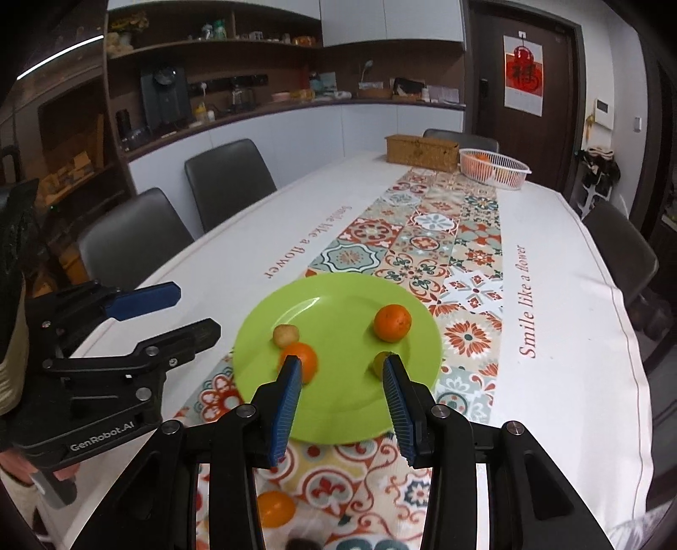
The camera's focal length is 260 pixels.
(1) Suppose the image is rotated so its right edge becomes the top edge. Would the large orange near (393, 320) be below or above the small brown round fruit near (285, 335)?
Solution: above
(2) If the small brown round fruit near (285, 335) had been mistakenly moved to exactly where the large orange near (393, 320) is, which way would it need to go back in the image, left or right?
Solution: left
